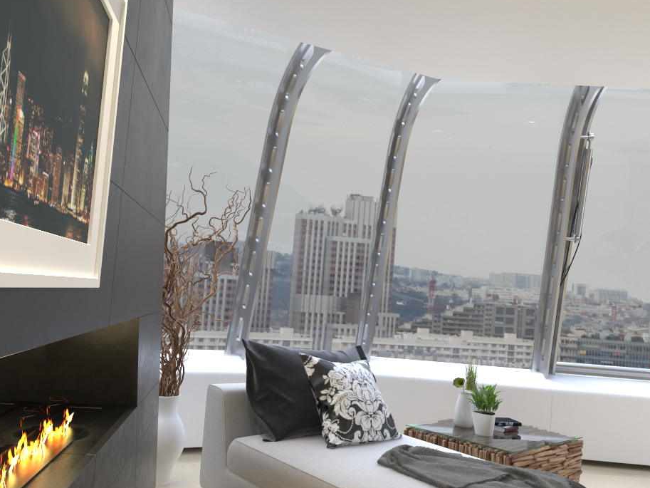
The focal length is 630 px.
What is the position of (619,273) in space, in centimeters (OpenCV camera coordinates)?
(270, 27, 575)

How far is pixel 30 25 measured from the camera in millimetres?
1091

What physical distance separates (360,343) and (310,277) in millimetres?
909

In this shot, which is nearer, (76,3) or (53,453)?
(76,3)

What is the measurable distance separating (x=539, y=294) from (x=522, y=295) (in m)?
0.16

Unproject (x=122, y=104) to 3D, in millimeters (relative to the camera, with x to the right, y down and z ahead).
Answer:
(-615, -423, 1931)

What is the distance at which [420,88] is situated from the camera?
17.6 ft

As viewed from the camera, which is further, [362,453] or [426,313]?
[426,313]

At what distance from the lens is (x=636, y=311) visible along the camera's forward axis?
5796 millimetres

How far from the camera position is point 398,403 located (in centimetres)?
559

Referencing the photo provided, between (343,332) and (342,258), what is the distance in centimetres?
74

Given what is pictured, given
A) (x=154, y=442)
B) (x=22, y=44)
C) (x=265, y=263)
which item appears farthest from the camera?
(x=265, y=263)

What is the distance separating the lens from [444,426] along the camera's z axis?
455 centimetres

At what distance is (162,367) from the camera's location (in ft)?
13.7

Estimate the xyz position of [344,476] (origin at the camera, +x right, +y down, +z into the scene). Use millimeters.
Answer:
(93, 1130, 3048)

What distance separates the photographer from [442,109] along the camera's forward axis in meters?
5.53

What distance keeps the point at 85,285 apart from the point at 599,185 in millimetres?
5104

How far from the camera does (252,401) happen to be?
381cm

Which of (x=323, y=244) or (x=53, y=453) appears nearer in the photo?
(x=53, y=453)

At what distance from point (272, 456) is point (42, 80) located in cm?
270

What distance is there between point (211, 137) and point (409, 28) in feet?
6.45

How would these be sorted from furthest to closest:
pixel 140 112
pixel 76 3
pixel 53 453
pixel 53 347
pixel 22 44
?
pixel 53 347
pixel 140 112
pixel 53 453
pixel 76 3
pixel 22 44

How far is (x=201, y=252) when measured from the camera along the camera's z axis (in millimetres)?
5249
